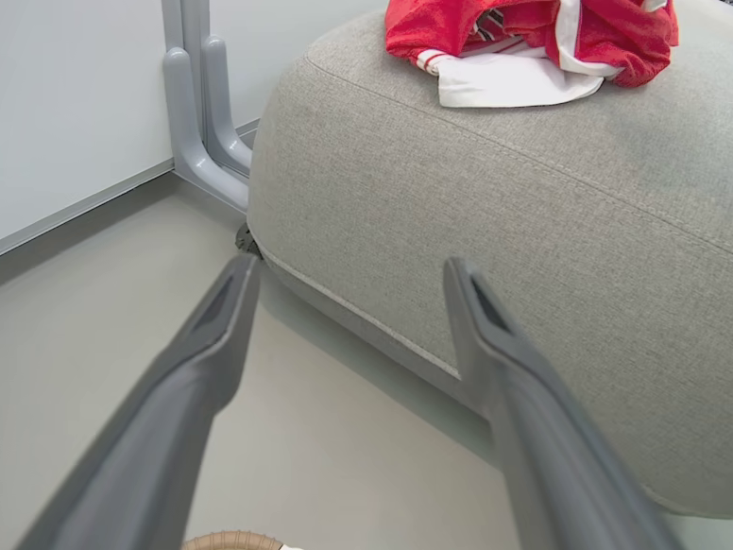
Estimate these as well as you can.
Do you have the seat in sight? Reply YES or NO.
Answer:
YES
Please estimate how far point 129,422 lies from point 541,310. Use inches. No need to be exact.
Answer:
14 inches
